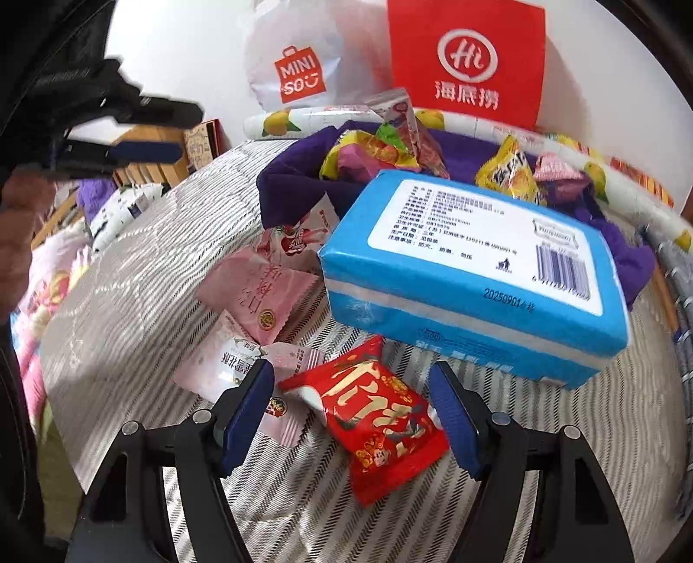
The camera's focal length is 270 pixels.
Question: Now determine: the point at (403,131) or the point at (396,281), which is farther from the camera?
Answer: The point at (403,131).

Question: Can you tell how far the point at (461,357) is from the camera?
Answer: About 131 mm.

Question: From the viewpoint of this shot, is the point at (272,248) under 100 mm away?
Answer: Nope.

